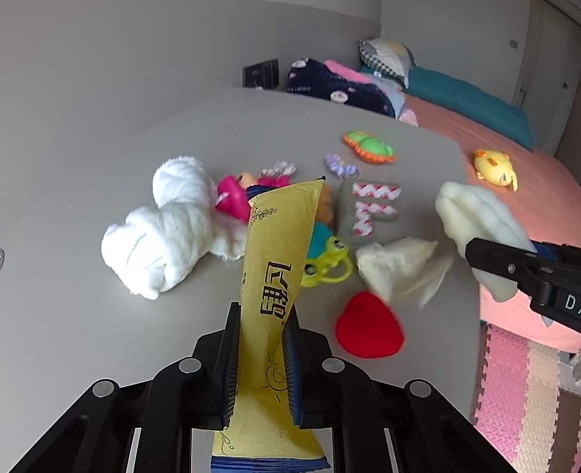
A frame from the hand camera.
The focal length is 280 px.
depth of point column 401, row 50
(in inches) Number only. 62.4
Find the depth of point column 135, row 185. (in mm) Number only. 277
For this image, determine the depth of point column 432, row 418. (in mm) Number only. 53
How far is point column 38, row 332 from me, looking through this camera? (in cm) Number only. 14.2
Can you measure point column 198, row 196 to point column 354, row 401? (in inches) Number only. 7.1
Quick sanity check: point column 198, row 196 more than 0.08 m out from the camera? Yes.
